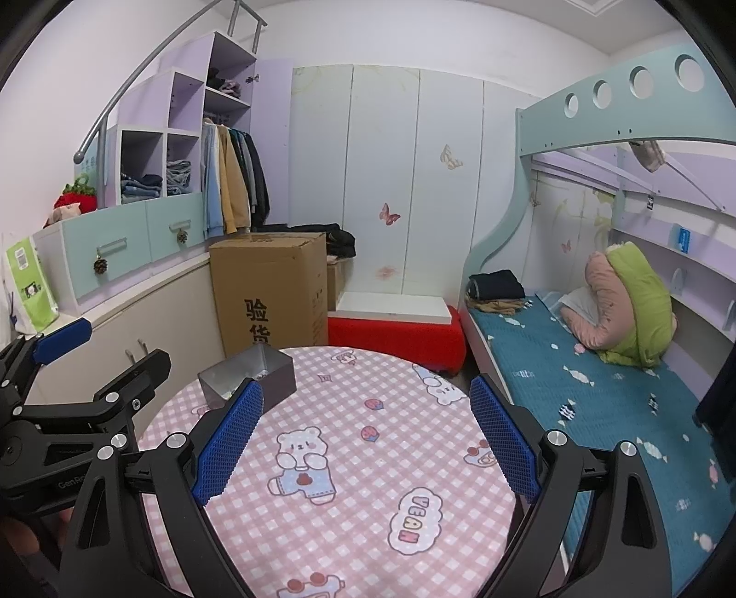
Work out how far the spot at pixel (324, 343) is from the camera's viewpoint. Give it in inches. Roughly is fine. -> Its depth is about 58 inches.
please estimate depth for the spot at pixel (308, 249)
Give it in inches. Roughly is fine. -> Roughly 43 inches.
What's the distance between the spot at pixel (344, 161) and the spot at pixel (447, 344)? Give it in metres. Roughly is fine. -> Best guess: 1.22 metres.
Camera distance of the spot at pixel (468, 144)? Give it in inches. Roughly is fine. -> Somewhere near 55 inches.
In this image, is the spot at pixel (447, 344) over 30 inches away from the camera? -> Yes.
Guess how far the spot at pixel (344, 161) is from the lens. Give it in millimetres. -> Looks like 1537 millimetres.
